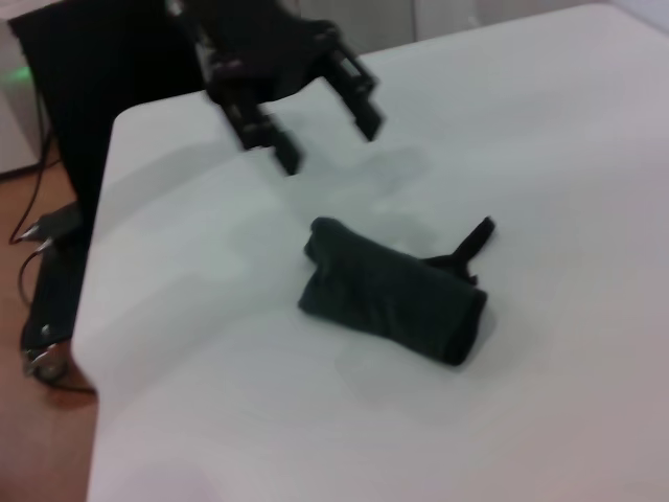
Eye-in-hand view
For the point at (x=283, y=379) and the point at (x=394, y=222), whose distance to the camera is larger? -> point at (x=394, y=222)
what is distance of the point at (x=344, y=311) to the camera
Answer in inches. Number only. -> 15.9
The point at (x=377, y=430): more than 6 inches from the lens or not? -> yes
